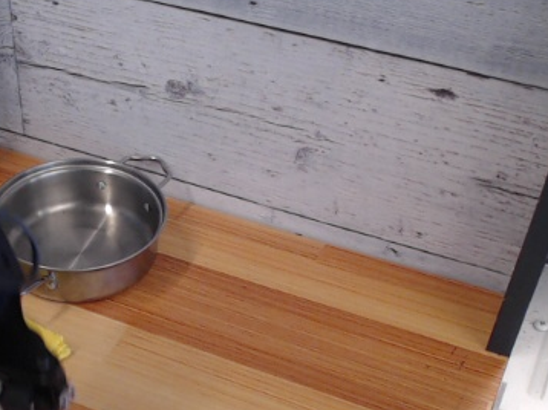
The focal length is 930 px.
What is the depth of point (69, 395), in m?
0.38
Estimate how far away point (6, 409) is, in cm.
37.9
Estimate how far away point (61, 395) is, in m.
0.37
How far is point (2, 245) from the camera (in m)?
0.36
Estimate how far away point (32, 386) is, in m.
0.37
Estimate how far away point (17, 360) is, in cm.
36.1
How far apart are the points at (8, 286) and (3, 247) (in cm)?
1.9
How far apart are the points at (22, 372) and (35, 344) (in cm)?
1.3
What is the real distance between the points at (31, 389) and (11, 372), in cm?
1.4
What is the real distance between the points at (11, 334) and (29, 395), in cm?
2.5
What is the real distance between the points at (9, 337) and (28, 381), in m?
0.02
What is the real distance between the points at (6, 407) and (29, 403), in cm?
1.2
